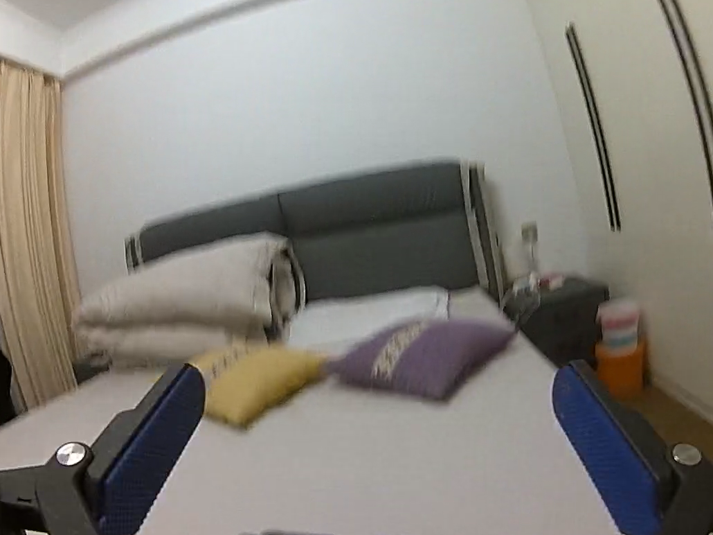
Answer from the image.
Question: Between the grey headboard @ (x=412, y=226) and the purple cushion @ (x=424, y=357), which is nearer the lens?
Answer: It looks like the purple cushion is nearer.

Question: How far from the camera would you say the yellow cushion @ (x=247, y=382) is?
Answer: 103 centimeters.

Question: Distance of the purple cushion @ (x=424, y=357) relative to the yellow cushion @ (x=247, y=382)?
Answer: It comes to 46 centimeters.

